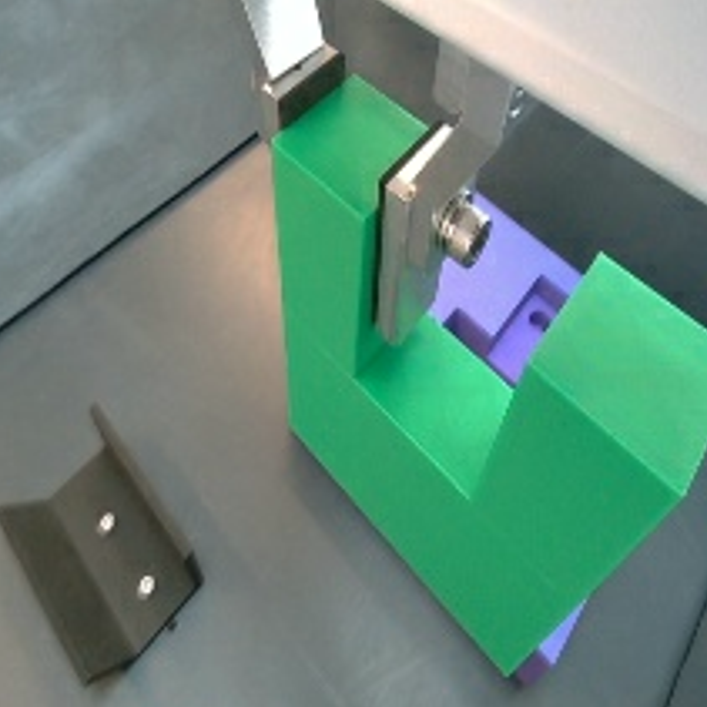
Give the depth of the surface at <38, 631> relative to the camera. A rough figure will do.
347 mm
what's the real distance the surface at <259, 521> to the surface at <15, 584>
A rough figure will do.
179 mm
I want to know how far the surface at <259, 521> is from the camera. A rough figure will do.
396 mm
What is the distance between the camera and the surface at <366, 527>? A rough figure will do.
400 mm
need distance the surface at <313, 621> to the surface at <366, 527>
A rough figure will do.
67 mm
Please report the distance between the lens and the surface at <229, 246>. A rough figure will do.
522 mm
